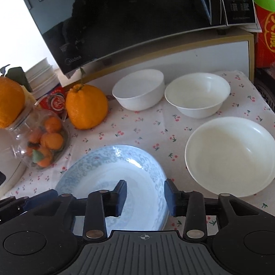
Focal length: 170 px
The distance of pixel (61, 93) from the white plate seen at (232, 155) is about 38.7 cm.
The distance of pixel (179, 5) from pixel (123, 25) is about 11.6 cm.
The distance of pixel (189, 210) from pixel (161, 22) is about 32.9 cm.
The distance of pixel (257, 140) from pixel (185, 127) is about 12.7 cm.
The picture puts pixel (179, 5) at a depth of 25.0 cm.
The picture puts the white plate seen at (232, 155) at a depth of 21.4 cm.
